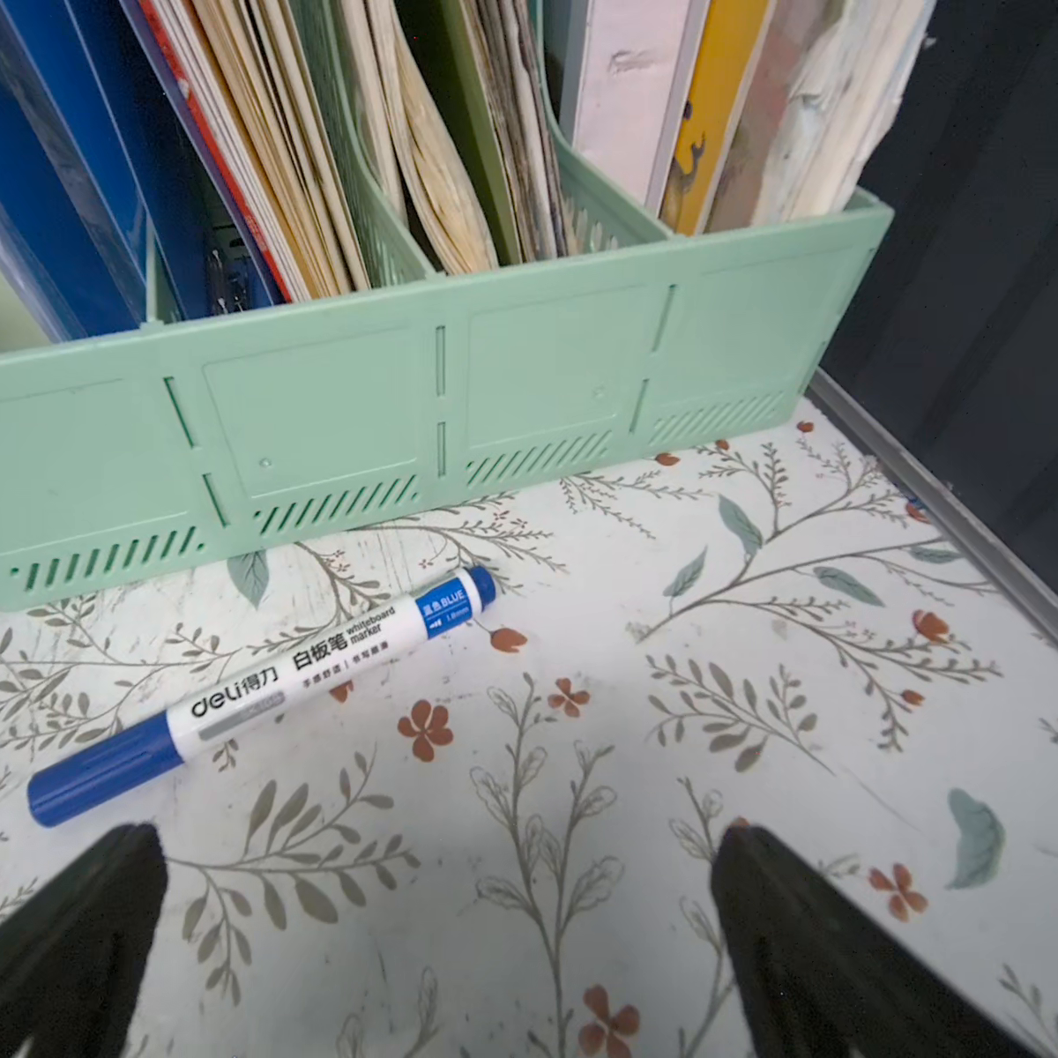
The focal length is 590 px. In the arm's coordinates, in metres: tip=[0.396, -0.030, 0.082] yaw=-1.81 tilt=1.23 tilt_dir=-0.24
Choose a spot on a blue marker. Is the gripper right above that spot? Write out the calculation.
Blue marker: at (265, 693)
Where the gripper would land: (448, 958)
Gap right in the picture ≈ -0.055 m
Gap up in the picture ≈ 0.059 m
Picture right, in the arm's axes = (cos(yaw), sin(yaw)) = (cos(-1.81), sin(-1.81)) = (-0.237, -0.972)
Picture up, in the arm's axes = (-sin(yaw), cos(yaw)) = (0.972, -0.237)
Move = gap right × picture right + gap up × picture up = -0.055 × (-0.237, -0.972) + 0.059 × (0.972, -0.237) = (0.070, 0.039) m
New position = tip + move = (0.396, -0.030) + (0.070, 0.039) = (0.466, 0.009) m
Distance to move = √(0.070² + 0.039²) = 0.080 m
Lined up (within 0.02 m)? 0.080 ≥ 0.02, so no
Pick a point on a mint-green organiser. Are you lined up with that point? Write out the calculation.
Mint-green organiser: at (358, 422)
Where the gripper would land: (448, 958)
Gap right in the picture ≈ -0.032 m
Gap up in the picture ≈ 0.132 m
Picture right, in the arm's axes = (cos(yaw), sin(yaw)) = (cos(-1.81), sin(-1.81)) = (-0.237, -0.972)
Picture up, in the arm's axes = (-sin(yaw), cos(yaw)) = (0.972, -0.237)
Move = gap right × picture right + gap up × picture up = -0.032 × (-0.237, -0.972) + 0.132 × (0.972, -0.237) = (0.136, 0.000) m
New position = tip + move = (0.396, -0.030) + (0.136, 0.000) = (0.532, -0.030) m
Distance to move = √(0.136² + 0.000²) = 0.136 m
Lined up (within 0.02 m)? 0.136 ≥ 0.02, so no
